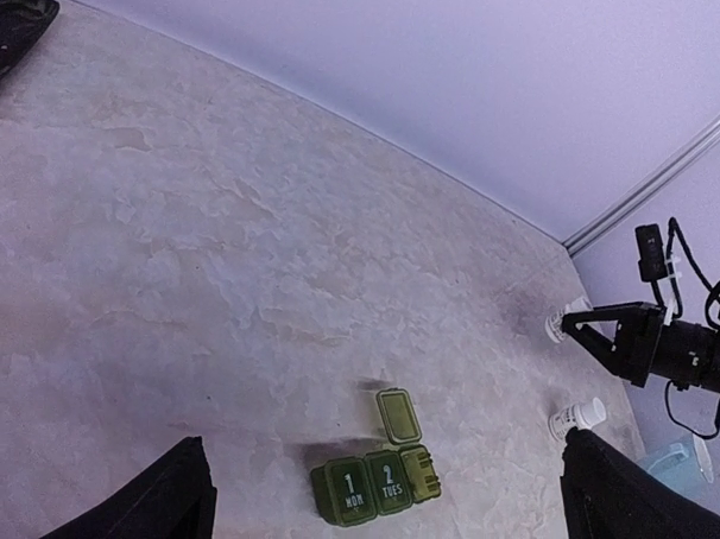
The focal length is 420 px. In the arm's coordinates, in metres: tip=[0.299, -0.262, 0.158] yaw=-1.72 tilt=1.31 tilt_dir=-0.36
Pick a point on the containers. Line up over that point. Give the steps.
Containers: pixel (374, 482)
Going straight down, the gripper lands at: (207, 514)
Gap right in the image ≈ 0.091 m
Gap up in the image ≈ 0.033 m
Image right, in the arm's axes = (cos(yaw), sin(yaw)) = (cos(-1.72), sin(-1.72)) = (-0.149, -0.989)
Image up, in the arm's axes = (-sin(yaw), cos(yaw)) = (0.989, -0.149)
Move = gap right * image right + gap up * image up = 0.091 * (-0.149, -0.989) + 0.033 * (0.989, -0.149) = (0.019, -0.095) m
New position = tip + move = (0.299, -0.262) + (0.019, -0.095) = (0.318, -0.357) m
Length of the move = sqrt(0.019^2 + (-0.095)^2) = 0.097 m
Lined up before moving (within 0.02 m)? 0.097 >= 0.02, so no
